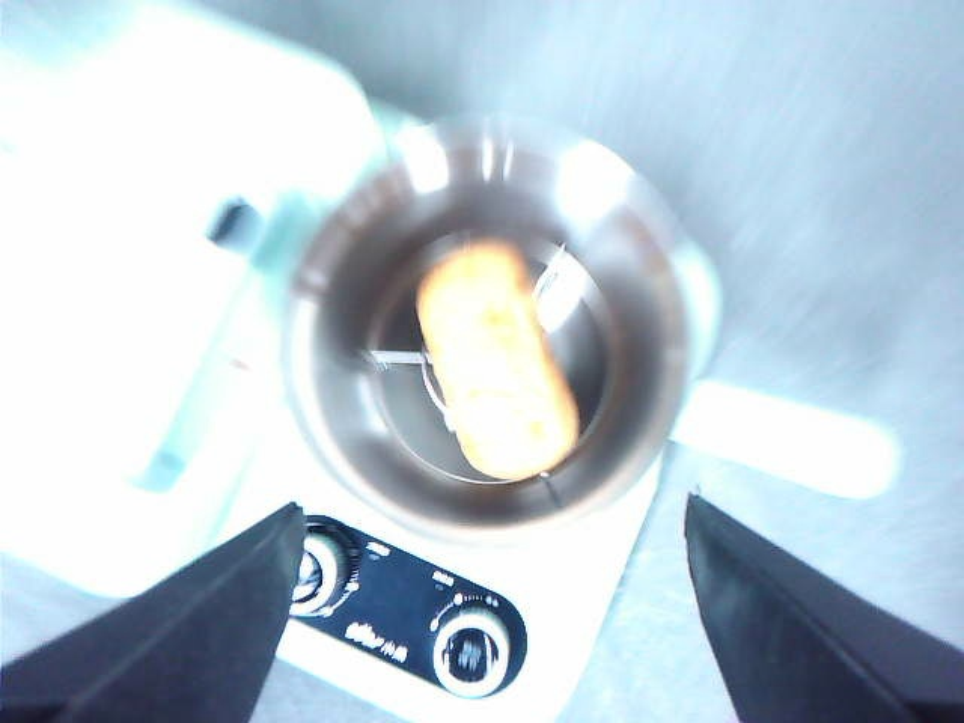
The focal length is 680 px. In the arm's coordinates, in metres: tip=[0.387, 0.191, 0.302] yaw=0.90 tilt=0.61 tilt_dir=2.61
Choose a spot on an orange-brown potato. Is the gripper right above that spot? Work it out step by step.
Orange-brown potato: pixel (496, 359)
Spot straight below the gripper: (525, 520)
Gap right in the image ≈ -0.010 m
Gap up in the image ≈ 0.058 m
Image right, in the arm's axes = (cos(yaw), sin(yaw)) = (cos(0.90), sin(0.90)) = (0.622, 0.783)
Image up, in the arm's axes = (-sin(yaw), cos(yaw)) = (-0.783, 0.622)
Move = gap right · image right + gap up · image up = -0.010 · (0.622, 0.783) + 0.058 · (-0.783, 0.622) = (-0.052, 0.028) m
New position = tip + move = (0.387, 0.191) + (-0.052, 0.028) = (0.335, 0.219) m
Length of the move = √((-0.052)² + 0.028²) = 0.059 m
Lined up (within 0.02 m)? 0.059 ≥ 0.02, so no
